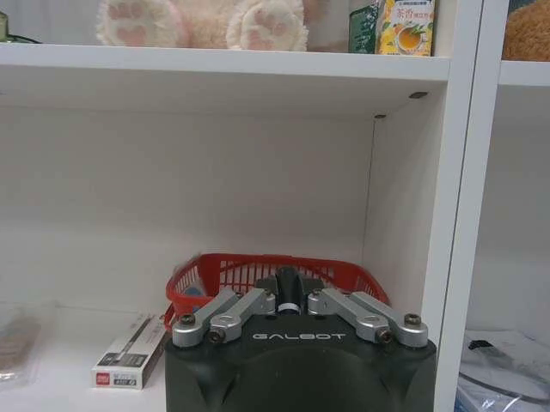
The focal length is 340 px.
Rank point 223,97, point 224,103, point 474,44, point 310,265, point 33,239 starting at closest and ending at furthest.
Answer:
point 474,44 → point 223,97 → point 224,103 → point 310,265 → point 33,239

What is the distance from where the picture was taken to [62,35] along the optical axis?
50.9cm

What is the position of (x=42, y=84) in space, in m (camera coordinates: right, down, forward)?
(-0.239, -0.130, 0.347)

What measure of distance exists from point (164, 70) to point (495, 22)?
25.9 cm

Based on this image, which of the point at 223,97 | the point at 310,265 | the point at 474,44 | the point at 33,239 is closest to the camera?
the point at 474,44

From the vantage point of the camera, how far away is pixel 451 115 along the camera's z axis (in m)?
0.261

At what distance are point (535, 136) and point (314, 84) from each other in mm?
397

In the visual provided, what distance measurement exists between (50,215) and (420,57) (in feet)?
1.884

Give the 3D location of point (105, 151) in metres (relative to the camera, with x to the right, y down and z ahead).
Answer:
(-0.261, -0.091, 0.527)

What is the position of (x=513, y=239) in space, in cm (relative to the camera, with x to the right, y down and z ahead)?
(37.3, 4.8, 51.2)

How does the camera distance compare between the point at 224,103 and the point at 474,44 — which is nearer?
the point at 474,44

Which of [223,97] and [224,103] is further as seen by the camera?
[224,103]

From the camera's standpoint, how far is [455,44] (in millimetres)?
255

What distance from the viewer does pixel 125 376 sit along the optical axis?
37.4 cm

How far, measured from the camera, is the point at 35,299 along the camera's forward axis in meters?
0.569

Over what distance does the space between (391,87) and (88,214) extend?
1.600 ft

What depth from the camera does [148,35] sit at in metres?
0.292

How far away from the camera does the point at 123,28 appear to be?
0.942 ft

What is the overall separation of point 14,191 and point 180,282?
35.0 cm

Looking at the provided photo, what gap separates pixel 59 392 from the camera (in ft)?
1.192

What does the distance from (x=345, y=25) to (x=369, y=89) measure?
21.6cm

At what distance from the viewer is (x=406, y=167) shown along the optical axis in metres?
0.346

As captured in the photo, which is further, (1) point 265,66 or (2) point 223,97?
(2) point 223,97
